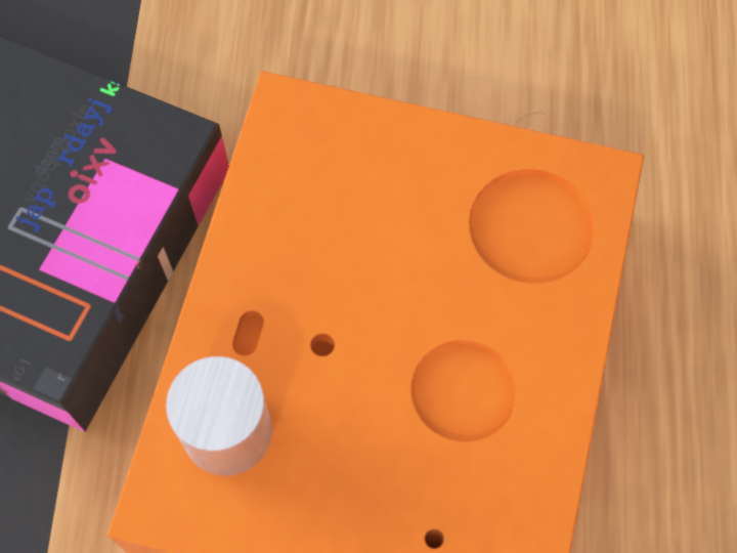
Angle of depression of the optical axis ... 68 degrees
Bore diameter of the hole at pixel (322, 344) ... 0.007 m
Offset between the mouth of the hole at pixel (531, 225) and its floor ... 0.003 m
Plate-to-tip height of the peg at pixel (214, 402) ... 0.028 m
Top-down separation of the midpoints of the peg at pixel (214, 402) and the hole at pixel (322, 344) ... 0.034 m
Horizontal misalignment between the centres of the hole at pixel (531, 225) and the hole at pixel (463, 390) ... 0.052 m
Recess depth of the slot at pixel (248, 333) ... 0.004 m
